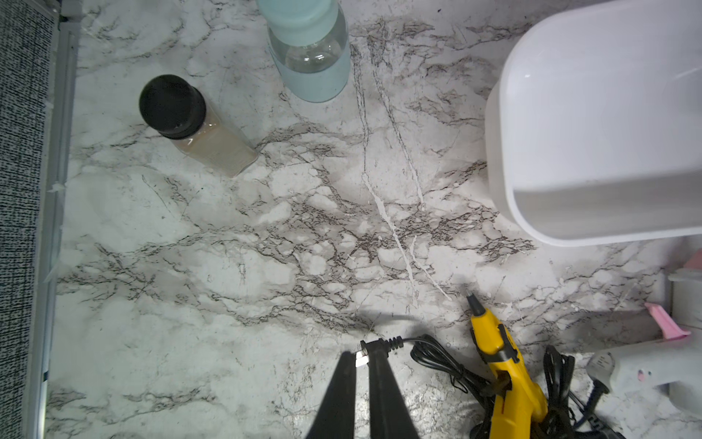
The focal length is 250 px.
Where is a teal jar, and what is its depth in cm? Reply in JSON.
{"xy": [308, 32], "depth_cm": 20.4}
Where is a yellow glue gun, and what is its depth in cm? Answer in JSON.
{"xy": [520, 409], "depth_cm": 22.1}
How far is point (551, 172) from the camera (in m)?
0.286
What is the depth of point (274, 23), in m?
0.197
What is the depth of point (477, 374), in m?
0.268
